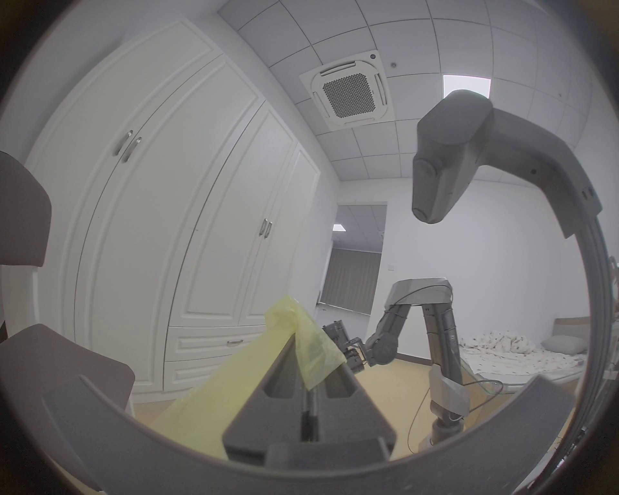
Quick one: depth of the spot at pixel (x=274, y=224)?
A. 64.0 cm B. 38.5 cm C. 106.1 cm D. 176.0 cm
C
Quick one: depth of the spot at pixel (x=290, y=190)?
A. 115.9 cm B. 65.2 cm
A
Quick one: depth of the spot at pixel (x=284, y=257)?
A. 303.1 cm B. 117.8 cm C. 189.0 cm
B
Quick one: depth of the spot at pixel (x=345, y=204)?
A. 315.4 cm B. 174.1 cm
A
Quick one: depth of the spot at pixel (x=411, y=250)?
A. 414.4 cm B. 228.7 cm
B
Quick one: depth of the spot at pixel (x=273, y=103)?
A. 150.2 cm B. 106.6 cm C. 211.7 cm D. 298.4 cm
A
